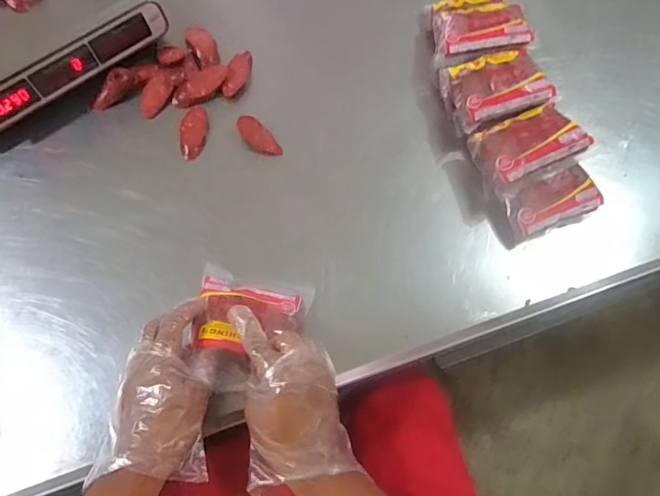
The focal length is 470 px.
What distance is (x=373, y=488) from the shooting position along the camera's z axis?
1.519ft

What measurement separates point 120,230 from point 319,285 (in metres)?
0.293

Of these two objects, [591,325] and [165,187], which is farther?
[591,325]

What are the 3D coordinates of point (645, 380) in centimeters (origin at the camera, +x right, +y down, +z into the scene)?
(92.7, 39.0, 138.8)

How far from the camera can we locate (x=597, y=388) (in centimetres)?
132.9

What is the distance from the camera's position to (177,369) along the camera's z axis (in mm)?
501

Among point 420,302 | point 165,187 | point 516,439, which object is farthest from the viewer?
point 516,439

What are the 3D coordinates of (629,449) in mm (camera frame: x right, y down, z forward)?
(822, 555, 1298)

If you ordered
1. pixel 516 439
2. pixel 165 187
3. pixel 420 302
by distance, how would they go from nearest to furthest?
pixel 420 302, pixel 165 187, pixel 516 439

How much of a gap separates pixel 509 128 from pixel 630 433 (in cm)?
111.5

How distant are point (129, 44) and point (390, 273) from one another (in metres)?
0.534

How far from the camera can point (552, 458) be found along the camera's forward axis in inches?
50.59

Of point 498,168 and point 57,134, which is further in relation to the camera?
point 57,134

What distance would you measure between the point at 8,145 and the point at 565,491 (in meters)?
1.481

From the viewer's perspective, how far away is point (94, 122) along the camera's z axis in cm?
72.9

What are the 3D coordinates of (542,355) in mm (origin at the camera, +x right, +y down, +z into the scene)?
(603, 304, 1337)

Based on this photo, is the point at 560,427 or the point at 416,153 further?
the point at 560,427

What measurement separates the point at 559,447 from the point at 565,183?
37.65 inches

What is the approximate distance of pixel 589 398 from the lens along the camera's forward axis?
4.339ft

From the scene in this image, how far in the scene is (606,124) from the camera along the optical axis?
0.743 metres

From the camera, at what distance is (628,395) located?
1.342 m

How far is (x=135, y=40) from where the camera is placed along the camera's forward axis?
73.3cm

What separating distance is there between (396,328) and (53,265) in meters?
0.469
